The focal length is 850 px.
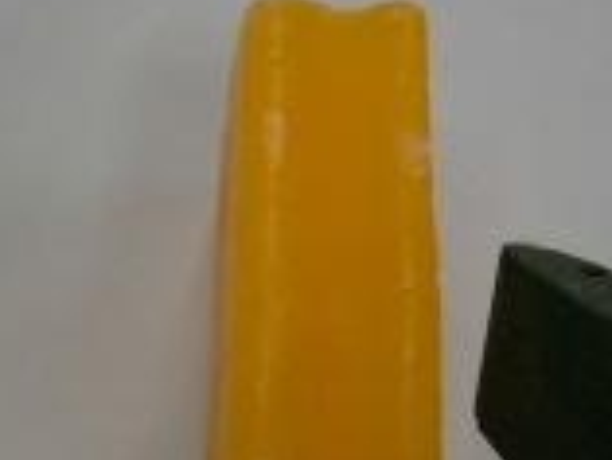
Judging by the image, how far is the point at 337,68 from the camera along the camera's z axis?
142 millimetres

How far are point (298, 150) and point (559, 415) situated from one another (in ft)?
0.19

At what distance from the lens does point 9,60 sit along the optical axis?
0.20 m

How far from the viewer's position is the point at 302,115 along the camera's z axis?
137mm

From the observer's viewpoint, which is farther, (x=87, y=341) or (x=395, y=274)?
(x=87, y=341)

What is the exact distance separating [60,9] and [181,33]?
31mm

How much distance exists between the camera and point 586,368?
9.4 cm

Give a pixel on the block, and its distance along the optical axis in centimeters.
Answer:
(329, 380), 12.0 centimeters

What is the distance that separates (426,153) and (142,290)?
76mm

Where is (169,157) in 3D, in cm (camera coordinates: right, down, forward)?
(-3.3, -1.7, 20.0)

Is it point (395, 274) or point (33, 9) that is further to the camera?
point (33, 9)

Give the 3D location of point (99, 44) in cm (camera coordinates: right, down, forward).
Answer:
(-5.1, -4.6, 20.9)

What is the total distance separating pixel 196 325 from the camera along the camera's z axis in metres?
0.18

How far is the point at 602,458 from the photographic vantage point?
9.1 centimetres

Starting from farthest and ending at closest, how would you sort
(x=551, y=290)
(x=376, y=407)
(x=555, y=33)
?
(x=555, y=33)
(x=376, y=407)
(x=551, y=290)

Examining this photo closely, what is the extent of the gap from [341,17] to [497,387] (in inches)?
2.61

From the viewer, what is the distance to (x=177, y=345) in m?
0.18

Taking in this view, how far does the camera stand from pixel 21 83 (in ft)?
0.66
